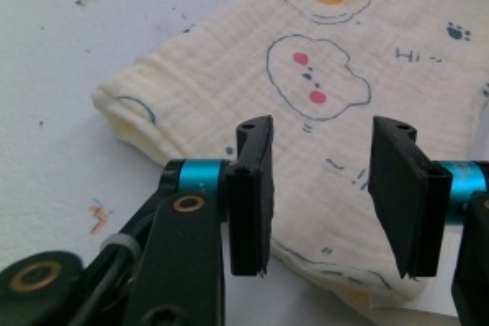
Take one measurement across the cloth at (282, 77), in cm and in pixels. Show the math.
Physical size ≈ 14.6 cm
Edge pixels: (174, 39), (470, 143)
Size in the image = √((470 - 174)² + (143 - 39)²) = 314 px
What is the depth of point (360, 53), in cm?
19.3
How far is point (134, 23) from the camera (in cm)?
19.6
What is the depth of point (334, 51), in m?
0.188
